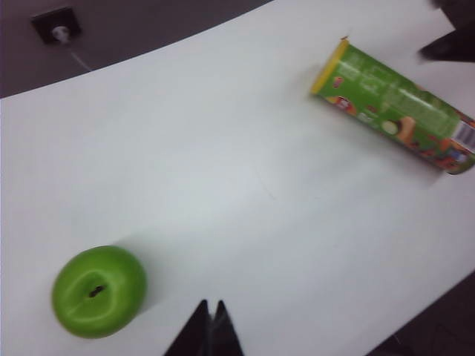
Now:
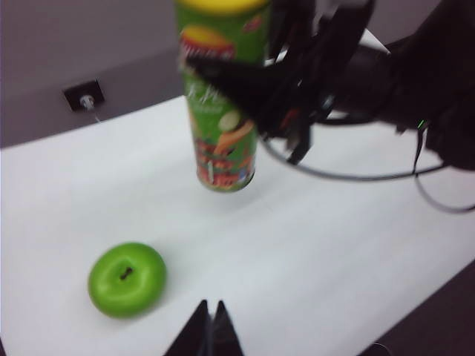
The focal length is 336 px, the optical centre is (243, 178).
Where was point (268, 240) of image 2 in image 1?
[267, 234]
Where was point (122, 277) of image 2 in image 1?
[91, 294]
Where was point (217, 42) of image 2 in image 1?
moved
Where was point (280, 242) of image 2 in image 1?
[281, 237]
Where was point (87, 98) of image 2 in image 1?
[60, 29]
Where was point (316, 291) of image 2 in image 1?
[318, 294]
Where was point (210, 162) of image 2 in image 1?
moved
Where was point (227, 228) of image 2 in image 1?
[220, 219]
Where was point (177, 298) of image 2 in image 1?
[160, 301]
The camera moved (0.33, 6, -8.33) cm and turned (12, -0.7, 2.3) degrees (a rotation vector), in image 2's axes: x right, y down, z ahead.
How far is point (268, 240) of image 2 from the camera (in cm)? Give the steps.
Match in image 1: (267, 234)
Lens distortion: small
Without the rotation = (267, 234) rotated by (-12, 0.7, -2.3) degrees = (277, 309)
Parallax in y = 309 - 240 = 69 px
Pixels from centre = 309 - 178 = 131 px
Depth = (focal length · move down - pixels from centre · move ahead) / parallax = (336 · 6 - 131 · (-8.33)) / 69 = (2016 - (-1091.23)) / 69 = 3107.23 / 69 = 45.0 cm
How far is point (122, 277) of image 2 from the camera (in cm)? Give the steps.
Match in image 1: (91, 294)
Lens distortion: small
Without the rotation = (91, 294) rotated by (-12, 0.7, -2.3) degrees = (87, 386)
Parallax in y = 386 - 277 = 109 px
Pixels from centre = 386 - 178 = 208 px
Depth = (focal length · move down - pixels from centre · move ahead) / parallax = (336 · 6 - 208 · (-8.33)) / 109 = (2016 - (-1732.64)) / 109 = 3748.64 / 109 = 34.4 cm
